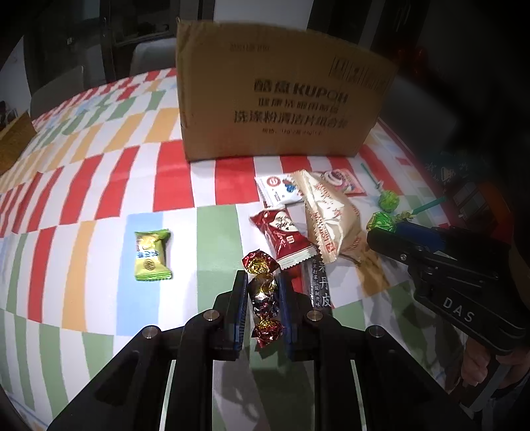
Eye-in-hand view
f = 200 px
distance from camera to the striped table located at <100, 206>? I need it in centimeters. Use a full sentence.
The estimated depth of the striped table located at <100, 206> from the camera is 16.5 centimeters.

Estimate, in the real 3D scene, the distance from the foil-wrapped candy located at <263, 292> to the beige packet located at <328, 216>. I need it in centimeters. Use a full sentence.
The actual distance between the foil-wrapped candy located at <263, 292> and the beige packet located at <328, 216> is close to 6.5 centimeters.

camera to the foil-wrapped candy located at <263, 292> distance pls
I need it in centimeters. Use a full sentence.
From the lens, the foil-wrapped candy located at <263, 292> is about 11.0 centimeters away.

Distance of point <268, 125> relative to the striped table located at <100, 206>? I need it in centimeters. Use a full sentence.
The distance of the striped table located at <100, 206> from point <268, 125> is about 19.9 centimeters.

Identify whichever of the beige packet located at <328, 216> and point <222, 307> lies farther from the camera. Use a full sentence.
Between point <222, 307> and the beige packet located at <328, 216>, the one that lies farther from the camera is the beige packet located at <328, 216>.

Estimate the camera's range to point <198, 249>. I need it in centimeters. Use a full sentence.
The image puts point <198, 249> at a depth of 15.9 centimeters.

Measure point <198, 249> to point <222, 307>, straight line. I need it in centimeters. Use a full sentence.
The segment joining point <198, 249> and point <222, 307> has a length of 8.0 centimeters.

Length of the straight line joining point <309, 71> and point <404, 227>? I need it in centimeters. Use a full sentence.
A straight line from point <309, 71> to point <404, 227> would be 16.2 centimeters long.

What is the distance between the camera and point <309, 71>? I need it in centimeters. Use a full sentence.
In this image, the depth of point <309, 71> is roughly 14.2 centimeters.

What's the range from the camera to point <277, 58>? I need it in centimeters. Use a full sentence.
Point <277, 58> is at a depth of 12.7 centimeters.

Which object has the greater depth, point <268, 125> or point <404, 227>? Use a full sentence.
Between point <268, 125> and point <404, 227>, the greater distance from the camera belongs to point <268, 125>.

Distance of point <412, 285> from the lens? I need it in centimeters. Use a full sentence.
The distance between the camera and point <412, 285> comes out to 16.7 centimeters.

